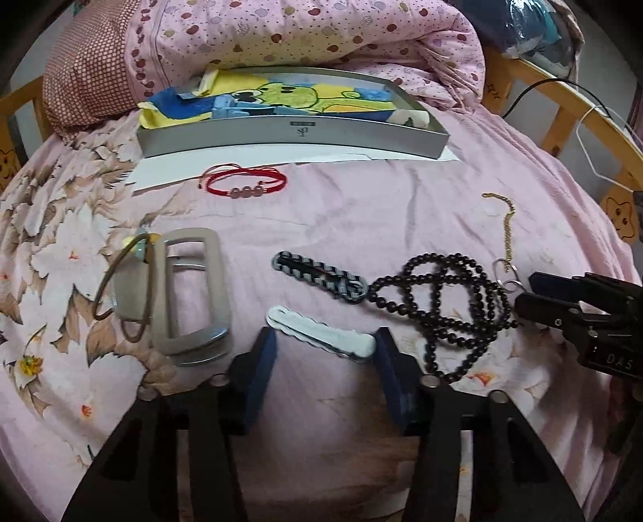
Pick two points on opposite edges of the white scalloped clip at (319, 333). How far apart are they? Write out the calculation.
True span ≈ 1.2 cm
Edges: (316, 347), (323, 323)
Span in the image = √((323 - 316)² + (347 - 323)²) = 25 px
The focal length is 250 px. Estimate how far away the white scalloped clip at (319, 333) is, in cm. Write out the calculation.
Distance = focal length · true span / span in the image = 250 · 1.2 / 25 = 12.0 cm
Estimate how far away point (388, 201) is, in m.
0.181
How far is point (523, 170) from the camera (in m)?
0.255
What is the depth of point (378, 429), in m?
0.093
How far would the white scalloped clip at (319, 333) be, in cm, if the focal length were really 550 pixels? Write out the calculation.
Distance = focal length · true span / span in the image = 550 · 1.2 / 25 = 26.4 cm
